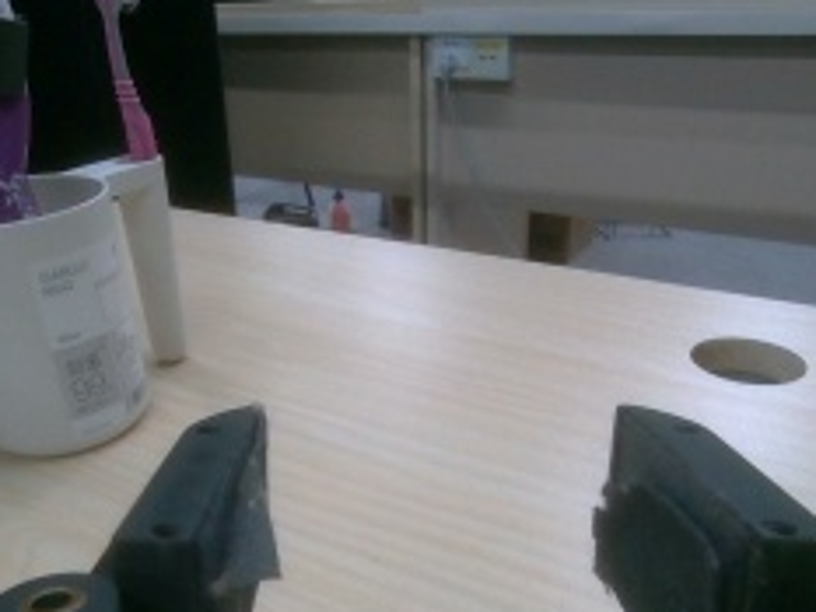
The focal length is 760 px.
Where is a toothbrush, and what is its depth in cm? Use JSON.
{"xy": [131, 110], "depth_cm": 32.6}
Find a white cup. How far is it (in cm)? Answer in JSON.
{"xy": [29, 281], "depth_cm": 26.9}
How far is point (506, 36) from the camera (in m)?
1.517
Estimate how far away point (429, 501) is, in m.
0.272
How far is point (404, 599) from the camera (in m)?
0.231
